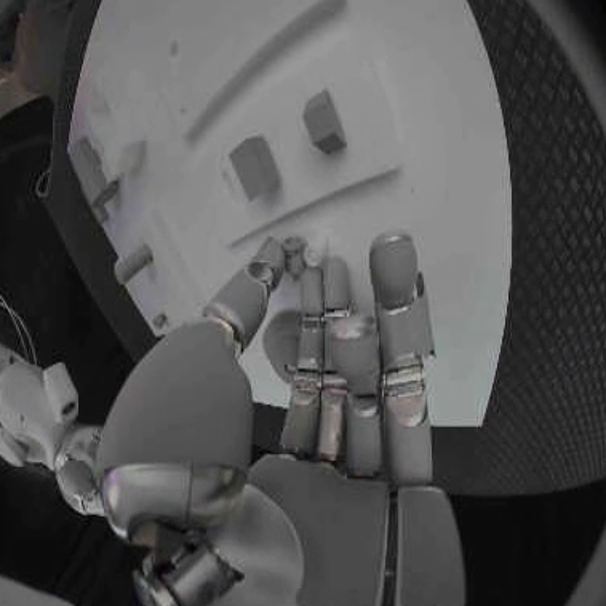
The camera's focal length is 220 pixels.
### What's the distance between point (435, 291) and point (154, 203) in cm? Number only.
21.3

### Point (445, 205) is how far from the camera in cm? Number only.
9.1

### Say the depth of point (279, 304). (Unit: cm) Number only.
15.7

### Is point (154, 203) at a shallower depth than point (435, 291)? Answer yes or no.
No.

